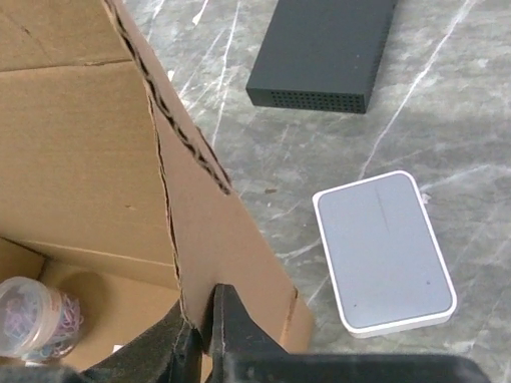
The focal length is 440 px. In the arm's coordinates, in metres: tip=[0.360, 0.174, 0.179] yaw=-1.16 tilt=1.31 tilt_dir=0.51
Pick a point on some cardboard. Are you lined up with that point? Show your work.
Cardboard: pixel (6, 150)
Spot straight below the gripper: (307, 362)
Gap right in the picture: about -0.074 m
Gap up in the picture: about 0.056 m
Picture right, in the arm's axes = (cos(yaw), sin(yaw)) = (cos(-1.16), sin(-1.16)) = (0.399, -0.917)
Picture up, in the arm's axes = (-sin(yaw), cos(yaw)) = (0.917, 0.399)
Move = gap right * picture right + gap up * picture up = -0.074 * (0.399, -0.917) + 0.056 * (0.917, 0.399) = (0.022, 0.090) m
Target = tip + move = (0.360, 0.174) + (0.022, 0.090) = (0.382, 0.264) m
Length of the move = sqrt(0.022^2 + 0.090^2) = 0.093 m
Lined up (within 0.02 m)? 0.093 >= 0.02, so no
